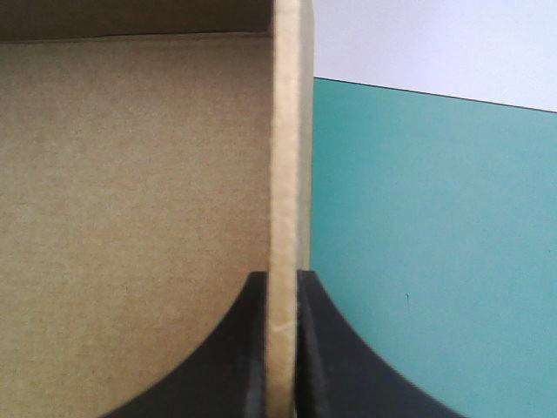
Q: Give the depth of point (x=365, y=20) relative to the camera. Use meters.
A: 0.482 m
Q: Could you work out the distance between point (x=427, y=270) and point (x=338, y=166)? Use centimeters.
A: 12.7 cm
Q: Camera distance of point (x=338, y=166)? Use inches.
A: 16.6 in
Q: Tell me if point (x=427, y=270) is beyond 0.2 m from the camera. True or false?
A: True
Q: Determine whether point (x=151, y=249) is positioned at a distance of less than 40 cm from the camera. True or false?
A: True
